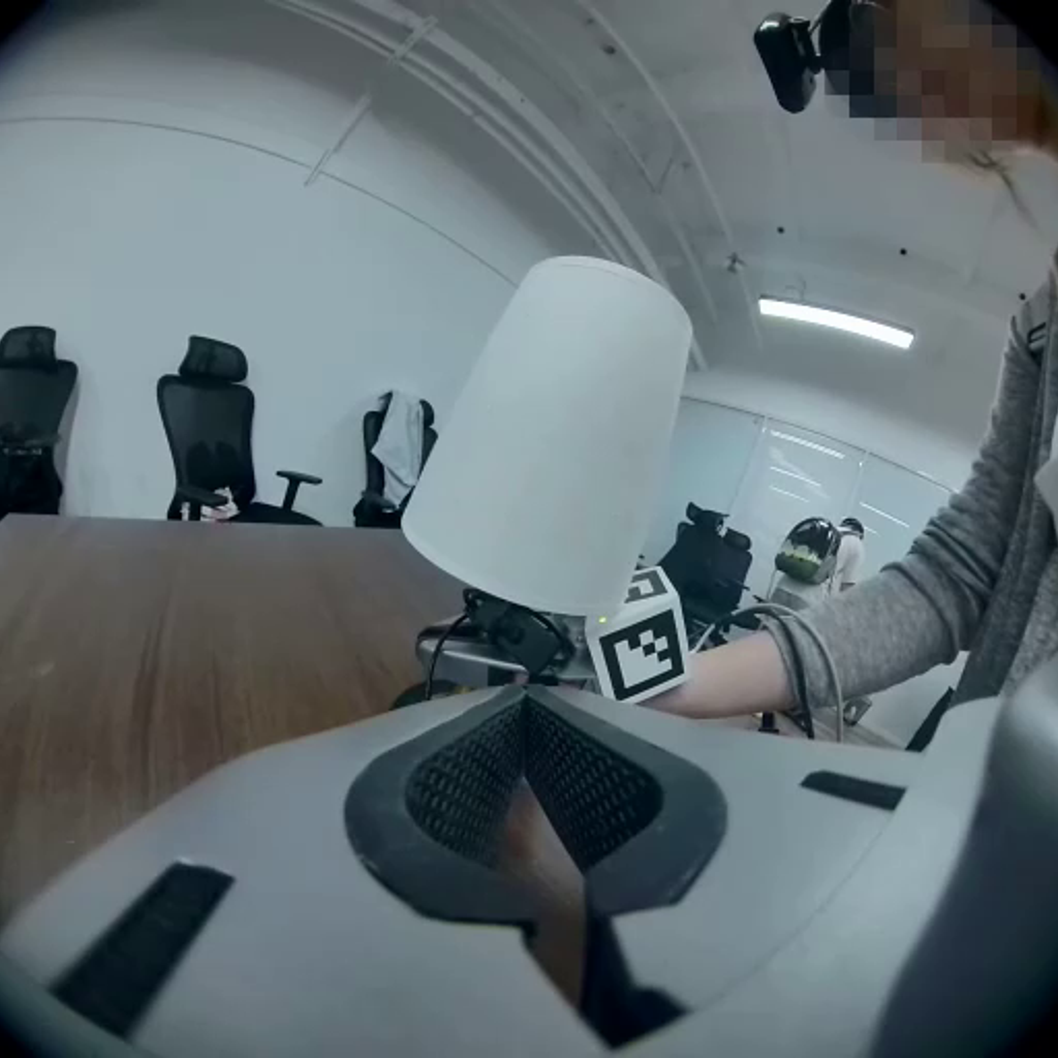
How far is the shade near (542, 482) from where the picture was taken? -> Roughly 134 mm.
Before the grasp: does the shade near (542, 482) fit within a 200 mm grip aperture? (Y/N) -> Y.
